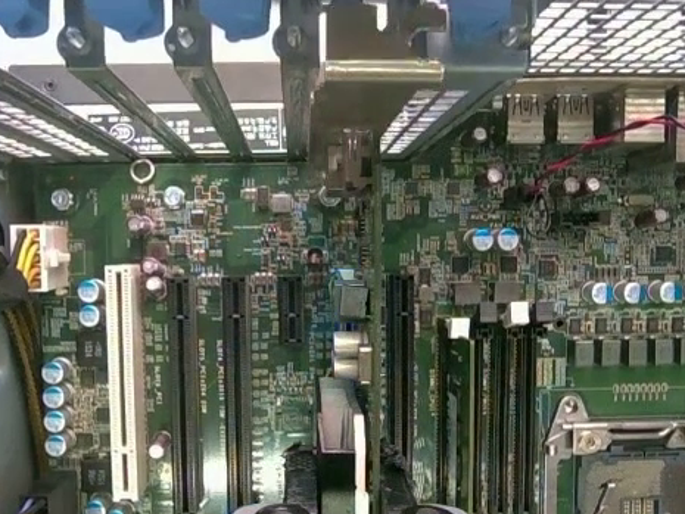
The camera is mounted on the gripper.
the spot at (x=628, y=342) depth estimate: 223 mm
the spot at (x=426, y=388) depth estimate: 222 mm
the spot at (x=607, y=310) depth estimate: 227 mm
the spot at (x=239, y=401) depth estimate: 217 mm
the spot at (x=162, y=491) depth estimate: 214 mm
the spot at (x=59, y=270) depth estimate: 201 mm
